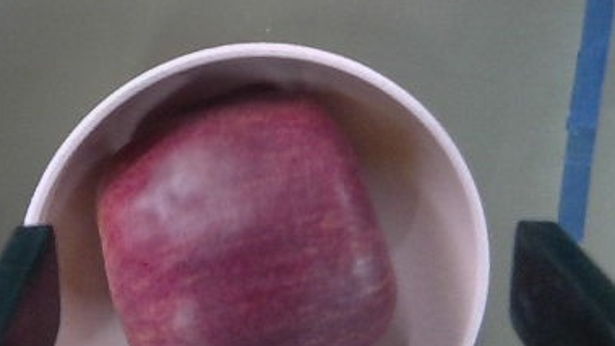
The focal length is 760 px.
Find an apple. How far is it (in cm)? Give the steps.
Location: (252, 275)
Opposite edges: (111, 291), (371, 204)
Span in pixels = √((371 − 111)² + (291 − 204)²) = 274 px
Actual span ≈ 6.7 cm
Distance from the camera = focal length × actual span ÷ span in pixels = 760 × 6.7 ÷ 274 = 18.6 cm
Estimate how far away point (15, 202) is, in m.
0.237
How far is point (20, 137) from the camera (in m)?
0.235
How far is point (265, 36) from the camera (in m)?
0.237
